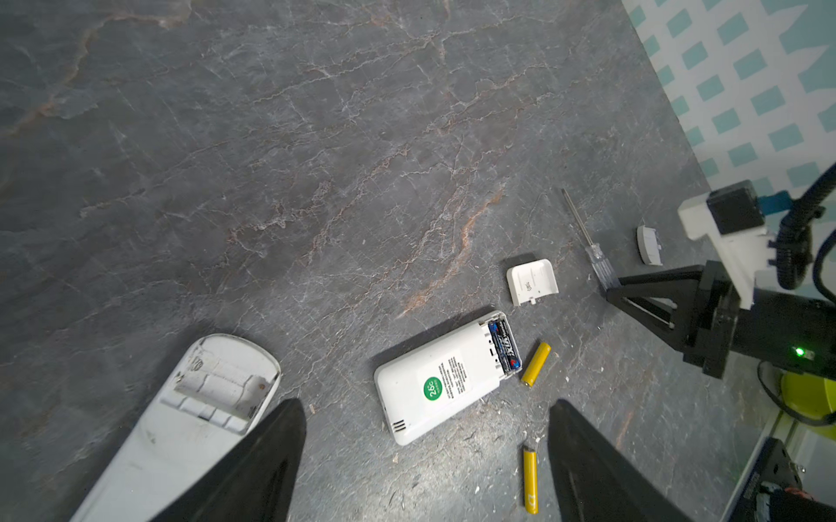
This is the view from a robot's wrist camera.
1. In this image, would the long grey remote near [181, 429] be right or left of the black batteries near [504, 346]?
Left.
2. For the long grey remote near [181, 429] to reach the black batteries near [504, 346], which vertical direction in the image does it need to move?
Up.
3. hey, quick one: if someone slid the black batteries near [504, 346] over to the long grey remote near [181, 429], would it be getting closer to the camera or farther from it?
Closer.
